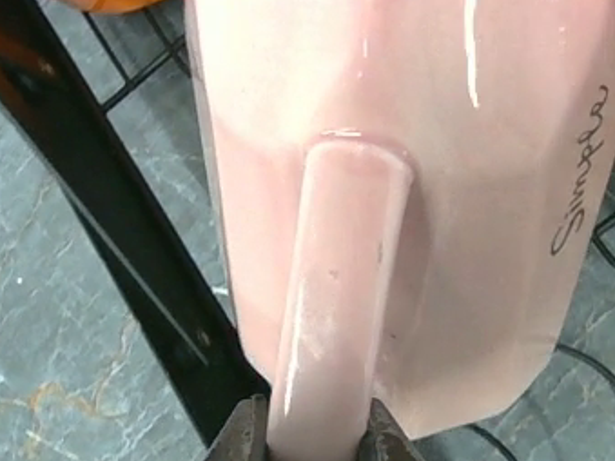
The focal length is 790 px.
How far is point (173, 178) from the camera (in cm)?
27.8
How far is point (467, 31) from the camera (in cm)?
11.4
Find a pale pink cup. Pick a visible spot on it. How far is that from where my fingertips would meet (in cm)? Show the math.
Where the fingertips would meet: pixel (316, 416), depth ≈ 15.0 cm
Pale pink cup: pixel (416, 39), depth ≈ 11.4 cm
Forward = object depth - fingertip depth = 11.4 - 15.0 = -3.6 cm
Right of the fingertips ≈ 1.5 cm
Down from the fingertips ≈ -5.9 cm
Distance = sqrt(forward^2 + right^2 + down^2) = sqrt((-3.6)^2 + 1.5^2 + (-5.9)^2) = 7.1 cm
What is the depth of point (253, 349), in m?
0.157
